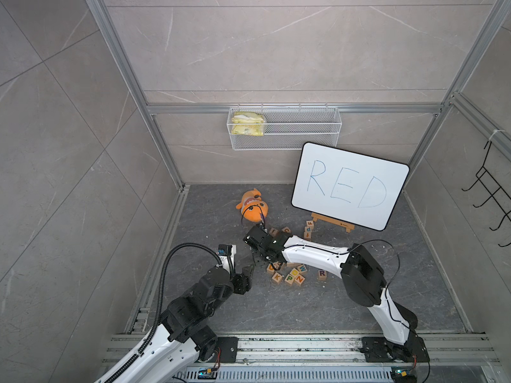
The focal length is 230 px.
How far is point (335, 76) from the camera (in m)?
0.857
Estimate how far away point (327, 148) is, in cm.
93.4
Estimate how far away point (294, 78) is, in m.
0.861
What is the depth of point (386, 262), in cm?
95.3
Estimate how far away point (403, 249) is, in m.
0.992
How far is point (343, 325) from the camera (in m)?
0.801
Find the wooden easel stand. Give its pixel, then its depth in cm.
(348, 227), 101.0 cm
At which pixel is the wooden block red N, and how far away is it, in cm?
(299, 279), 87.5 cm
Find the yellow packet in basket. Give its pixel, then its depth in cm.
(250, 124), 89.4 cm
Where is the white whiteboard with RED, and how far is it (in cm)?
(331, 182), 97.3 cm
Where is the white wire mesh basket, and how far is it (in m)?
(262, 127), 0.894 m
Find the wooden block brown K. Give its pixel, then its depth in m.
(277, 277), 0.881 m
